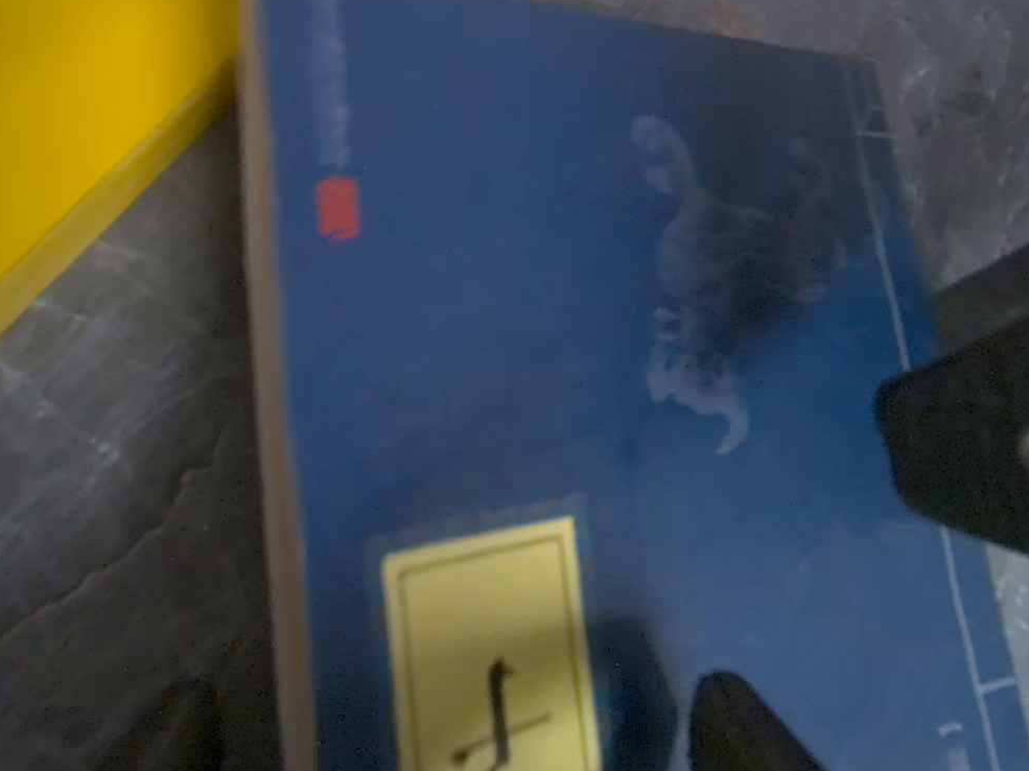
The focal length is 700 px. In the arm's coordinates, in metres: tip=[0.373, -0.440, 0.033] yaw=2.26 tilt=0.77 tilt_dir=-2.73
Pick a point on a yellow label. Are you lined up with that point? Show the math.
Yellow label: at (495, 706)
Where the gripper would land if lowered straight down: (435, 729)
Gap right in the image ≈ 0.004 m
Gap up in the image ≈ 0.005 m
Image right, in the arm's axes = (cos(yaw), sin(yaw)) = (cos(2.26), sin(2.26)) = (-0.636, 0.772)
Image up, in the arm's axes = (-sin(yaw), cos(yaw)) = (-0.772, -0.636)
Move = gap right · image right + gap up · image up = 0.004 · (-0.636, 0.772) + 0.005 · (-0.772, -0.636) = (-0.006, 0.000) m
Goal = tip + move = (0.373, -0.440) + (-0.006, 0.000) = (0.367, -0.440) m
Length of the move = √((-0.006)² + 0.000²) = 0.006 m
Lined up (within 0.02 m)? 0.006 < 0.02, so yes
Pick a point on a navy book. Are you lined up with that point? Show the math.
Navy book: at (586, 284)
Where the gripper would land if lowered straight down: (435, 729)
Gap right in the image ≈ 0.019 m
Gap up in the image ≈ 0.057 m
Image right, in the arm's axes = (cos(yaw), sin(yaw)) = (cos(2.26), sin(2.26)) = (-0.636, 0.772)
Image up, in the arm's axes = (-sin(yaw), cos(yaw)) = (-0.772, -0.636)
Move = gap right · image right + gap up · image up = 0.019 · (-0.636, 0.772) + 0.057 · (-0.772, -0.636) = (-0.056, -0.022) m
Goal = tip + move = (0.373, -0.440) + (-0.056, -0.022) = (0.317, -0.462) m
Length of the move = √((-0.056)² + (-0.022)²) = 0.060 m
Lined up (within 0.02 m)? 0.060 ≥ 0.02, so no
